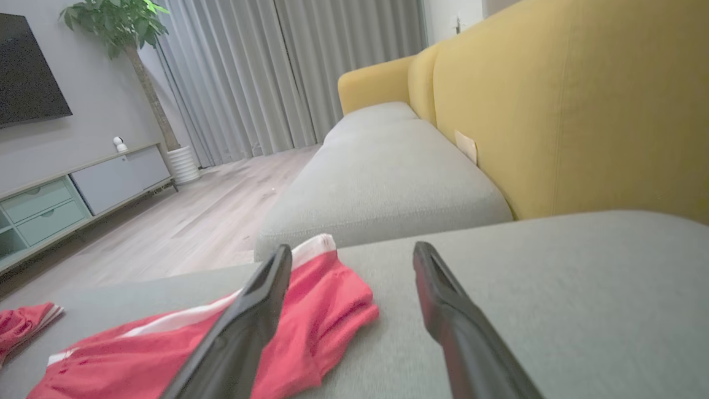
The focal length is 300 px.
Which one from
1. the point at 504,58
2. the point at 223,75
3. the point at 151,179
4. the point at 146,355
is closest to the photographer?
the point at 146,355

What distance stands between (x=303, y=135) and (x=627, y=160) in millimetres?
3575

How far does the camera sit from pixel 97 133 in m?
2.620

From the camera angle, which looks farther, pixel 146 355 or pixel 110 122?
pixel 110 122

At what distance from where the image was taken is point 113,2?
2.565 m

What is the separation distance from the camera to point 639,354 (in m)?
0.199

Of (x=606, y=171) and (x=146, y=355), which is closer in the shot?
(x=146, y=355)

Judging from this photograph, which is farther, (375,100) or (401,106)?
(375,100)

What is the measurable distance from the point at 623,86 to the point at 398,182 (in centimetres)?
40.8

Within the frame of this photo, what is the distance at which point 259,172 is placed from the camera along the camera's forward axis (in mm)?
2999

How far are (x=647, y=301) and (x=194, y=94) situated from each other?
14.047ft

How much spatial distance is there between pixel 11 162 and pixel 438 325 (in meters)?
2.983

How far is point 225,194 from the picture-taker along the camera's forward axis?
2.478 meters

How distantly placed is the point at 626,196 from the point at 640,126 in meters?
0.111

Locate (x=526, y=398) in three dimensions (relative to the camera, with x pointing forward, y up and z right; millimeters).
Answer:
(54, -38, 33)

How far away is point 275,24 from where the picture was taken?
11.161ft

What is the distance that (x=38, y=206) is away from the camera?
1737 millimetres

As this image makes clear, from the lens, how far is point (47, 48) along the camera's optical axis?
2319mm

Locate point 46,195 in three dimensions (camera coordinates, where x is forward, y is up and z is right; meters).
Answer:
(1.794, 0.032, -1.918)

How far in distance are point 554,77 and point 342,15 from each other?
339.5 cm

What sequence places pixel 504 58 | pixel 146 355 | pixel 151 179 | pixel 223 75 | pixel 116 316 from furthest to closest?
pixel 223 75
pixel 151 179
pixel 504 58
pixel 116 316
pixel 146 355

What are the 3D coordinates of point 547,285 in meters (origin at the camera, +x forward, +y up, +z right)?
(0.279, -0.081, 0.181)

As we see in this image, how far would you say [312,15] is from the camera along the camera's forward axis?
11.037ft
